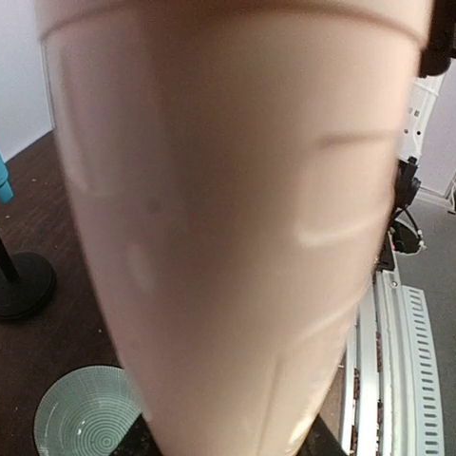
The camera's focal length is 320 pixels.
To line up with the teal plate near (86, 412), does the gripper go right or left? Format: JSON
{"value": "left"}

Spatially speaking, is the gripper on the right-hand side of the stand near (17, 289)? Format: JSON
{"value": true}

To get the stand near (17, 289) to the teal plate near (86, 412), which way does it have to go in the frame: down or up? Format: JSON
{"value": "down"}

